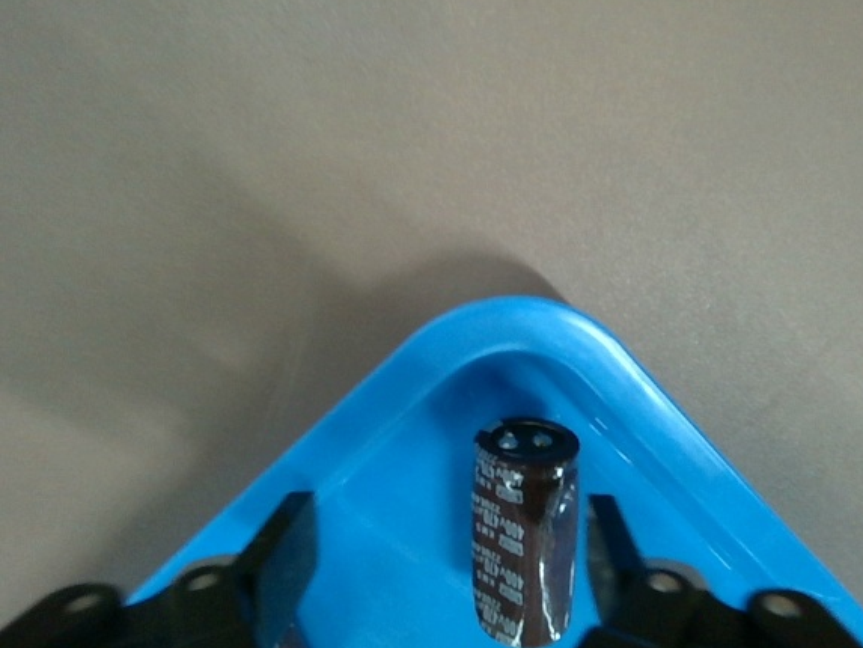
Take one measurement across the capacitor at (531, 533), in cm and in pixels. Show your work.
Actual size ~ 2.7 cm
Edges: (473, 531), (575, 535)
Apparent size = sqrt((575 - 473)**2 + (535 - 531)**2) = 102 px
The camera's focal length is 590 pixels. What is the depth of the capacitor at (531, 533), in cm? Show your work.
Depth = focal length * actual size / apparent size = 590 * 2.7 / 102 = 15.6 cm
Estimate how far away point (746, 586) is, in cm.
19.5
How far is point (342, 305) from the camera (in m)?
0.168
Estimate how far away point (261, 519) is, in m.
0.149
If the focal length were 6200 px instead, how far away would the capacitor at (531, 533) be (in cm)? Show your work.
Depth = focal length * actual size / apparent size = 6200 * 2.7 / 102 = 164.1 cm
